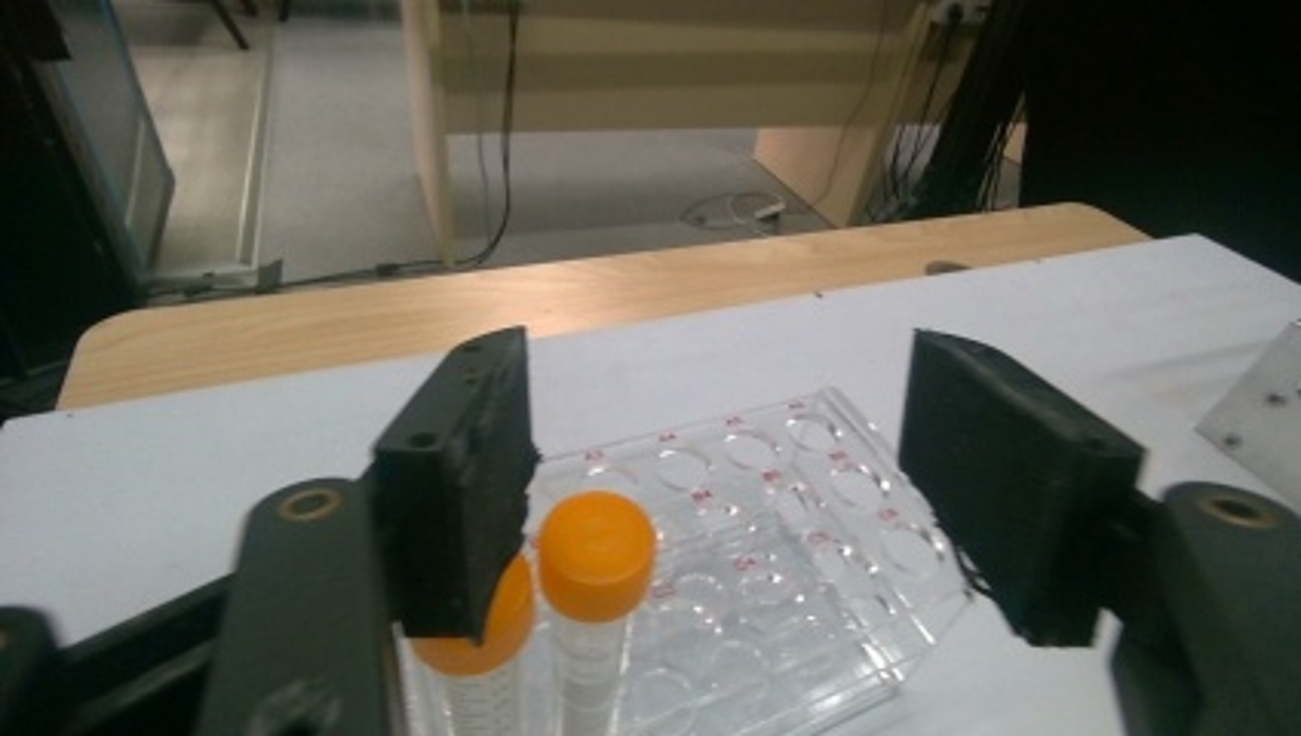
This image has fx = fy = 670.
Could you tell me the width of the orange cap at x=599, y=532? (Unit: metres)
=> About 0.019 metres.
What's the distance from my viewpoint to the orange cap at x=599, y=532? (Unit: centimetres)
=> About 11.6 centimetres.
